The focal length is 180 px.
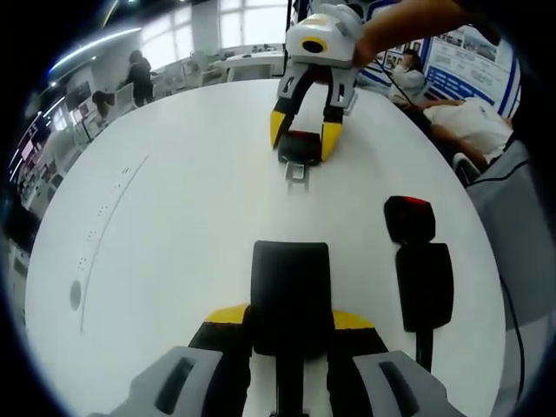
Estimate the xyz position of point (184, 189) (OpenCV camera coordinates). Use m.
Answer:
(-0.121, -0.040, 0.193)

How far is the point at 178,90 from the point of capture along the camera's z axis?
242.3 centimetres

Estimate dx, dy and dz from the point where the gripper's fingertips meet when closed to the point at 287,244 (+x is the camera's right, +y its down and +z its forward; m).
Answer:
(-0.003, -0.044, 0.005)

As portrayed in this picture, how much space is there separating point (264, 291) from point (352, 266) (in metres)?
0.082

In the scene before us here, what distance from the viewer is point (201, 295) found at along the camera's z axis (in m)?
0.129

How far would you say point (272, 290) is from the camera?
103mm

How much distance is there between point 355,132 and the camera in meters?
0.277

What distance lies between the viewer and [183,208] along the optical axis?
6.98 inches

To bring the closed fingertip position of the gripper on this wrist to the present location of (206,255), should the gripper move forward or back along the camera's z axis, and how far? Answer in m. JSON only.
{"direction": "forward", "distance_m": 0.033}

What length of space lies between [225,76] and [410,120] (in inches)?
79.57

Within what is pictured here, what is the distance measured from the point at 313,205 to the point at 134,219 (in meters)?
0.213

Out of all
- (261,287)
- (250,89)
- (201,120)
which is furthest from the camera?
(250,89)

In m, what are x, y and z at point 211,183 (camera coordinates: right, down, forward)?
(-0.086, -0.046, 0.198)

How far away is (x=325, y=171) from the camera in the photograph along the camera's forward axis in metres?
0.212

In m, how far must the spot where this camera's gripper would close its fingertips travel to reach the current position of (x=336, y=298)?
0.039

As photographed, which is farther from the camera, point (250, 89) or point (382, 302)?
point (250, 89)

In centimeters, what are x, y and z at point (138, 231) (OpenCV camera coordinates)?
(-16.6, 0.9, 15.8)

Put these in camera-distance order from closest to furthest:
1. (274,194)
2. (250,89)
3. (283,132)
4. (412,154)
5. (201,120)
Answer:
(274,194), (283,132), (412,154), (201,120), (250,89)

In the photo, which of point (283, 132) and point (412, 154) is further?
point (412, 154)

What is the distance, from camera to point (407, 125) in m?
0.336

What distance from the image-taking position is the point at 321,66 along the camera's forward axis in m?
0.172

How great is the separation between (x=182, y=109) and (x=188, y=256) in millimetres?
446

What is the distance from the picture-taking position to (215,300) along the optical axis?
12.8cm

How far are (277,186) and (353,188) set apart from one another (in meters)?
0.086

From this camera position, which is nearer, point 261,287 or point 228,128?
point 261,287

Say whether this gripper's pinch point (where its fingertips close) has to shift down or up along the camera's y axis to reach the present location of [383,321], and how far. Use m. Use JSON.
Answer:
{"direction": "down", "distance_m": 0.021}

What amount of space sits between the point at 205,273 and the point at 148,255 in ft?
0.233
